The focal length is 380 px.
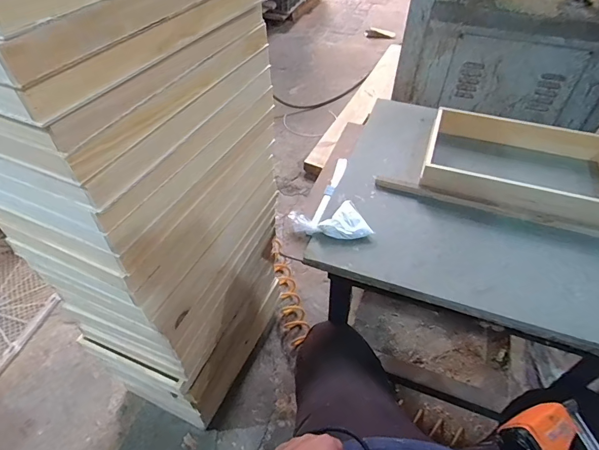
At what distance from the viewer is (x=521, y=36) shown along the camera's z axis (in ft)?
4.399

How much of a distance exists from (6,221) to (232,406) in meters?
0.679

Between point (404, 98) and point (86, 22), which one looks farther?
point (404, 98)

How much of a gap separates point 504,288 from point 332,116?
1.376 m

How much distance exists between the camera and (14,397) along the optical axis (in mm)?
970

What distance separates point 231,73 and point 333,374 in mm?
507

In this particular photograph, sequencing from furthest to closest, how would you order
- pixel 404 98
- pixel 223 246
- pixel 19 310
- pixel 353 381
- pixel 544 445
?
pixel 404 98, pixel 19 310, pixel 223 246, pixel 353 381, pixel 544 445

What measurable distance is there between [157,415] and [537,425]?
0.820m

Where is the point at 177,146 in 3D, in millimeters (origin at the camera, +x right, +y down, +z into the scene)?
(-155, -100, 491)

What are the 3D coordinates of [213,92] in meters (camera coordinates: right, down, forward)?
(-0.119, -0.183, 0.532)

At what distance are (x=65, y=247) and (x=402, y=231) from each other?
0.559 meters

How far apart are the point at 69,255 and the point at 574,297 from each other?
2.588 feet

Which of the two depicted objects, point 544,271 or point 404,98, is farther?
point 404,98

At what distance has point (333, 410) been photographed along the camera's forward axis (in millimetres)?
606

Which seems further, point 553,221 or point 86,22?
point 553,221

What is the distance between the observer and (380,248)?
0.715 m

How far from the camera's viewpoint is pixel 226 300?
30.29 inches

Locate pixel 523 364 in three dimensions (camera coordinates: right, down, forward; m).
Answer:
(0.583, 0.363, 1.000)

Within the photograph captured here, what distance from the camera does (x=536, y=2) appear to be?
1.408m

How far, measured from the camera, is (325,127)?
1799 millimetres

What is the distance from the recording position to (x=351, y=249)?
719 mm

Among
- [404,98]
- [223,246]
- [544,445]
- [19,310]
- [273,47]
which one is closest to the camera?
[544,445]

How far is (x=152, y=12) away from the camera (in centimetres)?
39.4
